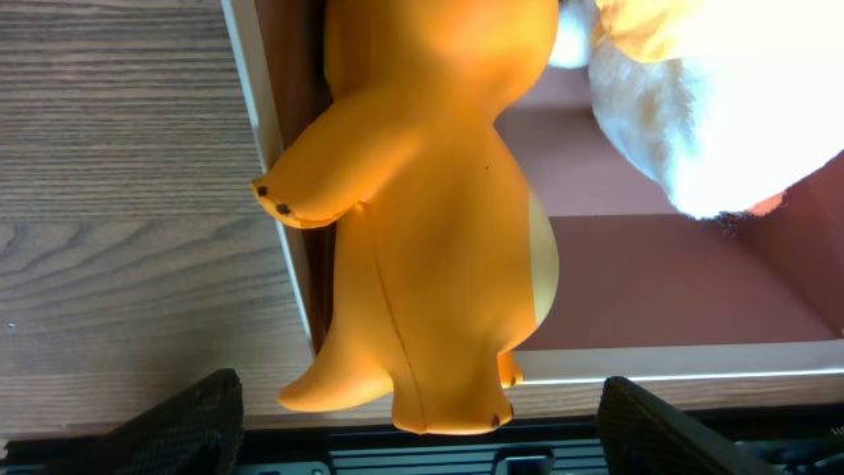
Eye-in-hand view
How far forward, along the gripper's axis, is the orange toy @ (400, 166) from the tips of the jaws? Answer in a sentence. The orange toy @ (400, 166) lies ahead of the gripper tips, along the gripper axis, by 21 millimetres.
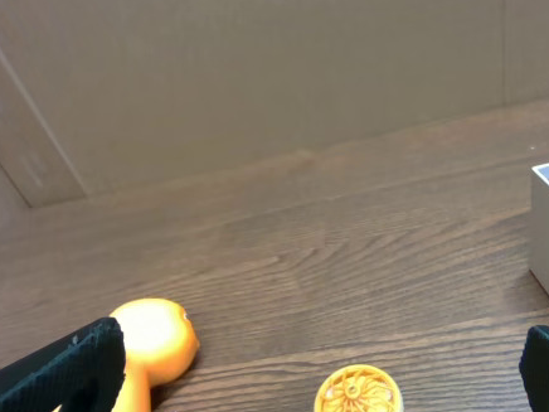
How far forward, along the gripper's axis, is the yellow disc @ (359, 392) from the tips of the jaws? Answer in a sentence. The yellow disc @ (359, 392) lies ahead of the gripper tips, along the gripper axis, by 91 millimetres.
